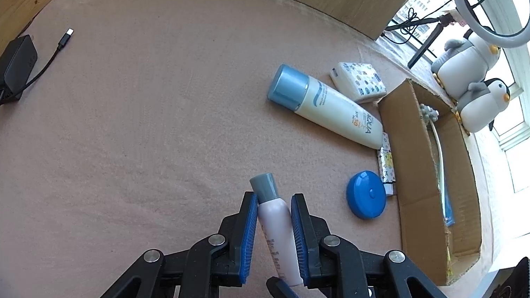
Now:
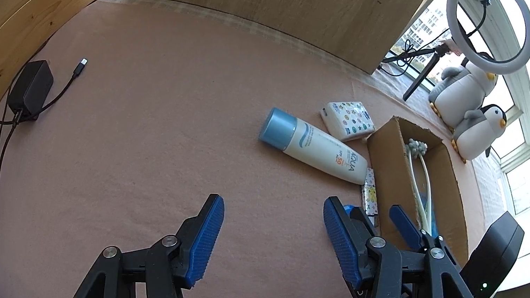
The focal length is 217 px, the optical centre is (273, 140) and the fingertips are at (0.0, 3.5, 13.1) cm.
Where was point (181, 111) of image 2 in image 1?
[179, 72]
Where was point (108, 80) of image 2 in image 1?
[96, 47]
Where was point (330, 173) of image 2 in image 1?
[346, 136]
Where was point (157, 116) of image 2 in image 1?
[152, 79]
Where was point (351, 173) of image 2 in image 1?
[368, 136]
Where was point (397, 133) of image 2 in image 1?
[411, 96]
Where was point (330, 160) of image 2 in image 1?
[346, 121]
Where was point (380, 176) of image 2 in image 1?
[395, 142]
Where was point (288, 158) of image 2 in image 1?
[301, 119]
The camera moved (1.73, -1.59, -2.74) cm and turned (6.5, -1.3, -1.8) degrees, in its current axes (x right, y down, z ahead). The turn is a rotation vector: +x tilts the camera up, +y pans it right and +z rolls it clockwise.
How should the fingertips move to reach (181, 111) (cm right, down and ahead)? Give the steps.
Match in image 1: (179, 72)
Lens distortion: too large to triangulate
Depth by eye ≈ 23.8 cm
Right of the camera ≈ -10.8 cm
Down from the camera ≈ -3.4 cm
Offset = (right, down, depth) − fingertips = (-10.8, -3.4, 23.8) − (0.0, 3.5, 13.1) = (-10.8, -6.9, 10.7) cm
If I closed now, would that point be between the fingertips? no
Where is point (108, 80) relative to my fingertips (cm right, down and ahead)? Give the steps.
Match in image 1: (96, 47)
Lens distortion: too large to triangulate
Depth by eye ≈ 21.5 cm
Right of the camera ≈ -21.6 cm
Down from the camera ≈ -8.0 cm
Offset = (right, down, depth) − fingertips = (-21.6, -8.0, 21.5) − (0.0, 3.5, 13.1) = (-21.6, -11.5, 8.4) cm
If I closed now, would that point be between the fingertips? no
